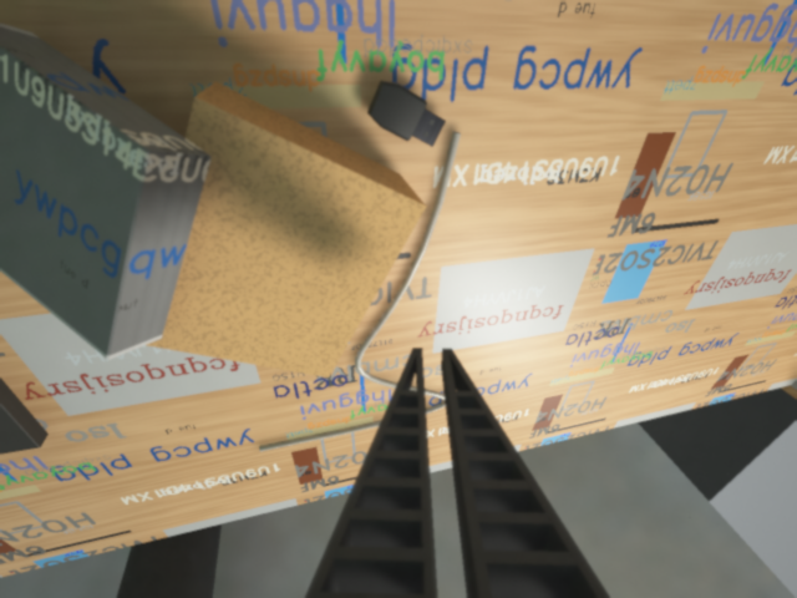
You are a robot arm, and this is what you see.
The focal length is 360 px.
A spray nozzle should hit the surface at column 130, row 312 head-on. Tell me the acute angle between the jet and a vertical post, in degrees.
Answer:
51 deg
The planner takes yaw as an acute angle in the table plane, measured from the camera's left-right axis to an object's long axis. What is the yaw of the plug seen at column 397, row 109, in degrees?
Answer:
28 deg
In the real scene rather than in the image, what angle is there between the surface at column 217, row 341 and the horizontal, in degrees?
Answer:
0 deg
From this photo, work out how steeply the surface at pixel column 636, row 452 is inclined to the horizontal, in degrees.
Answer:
90 deg
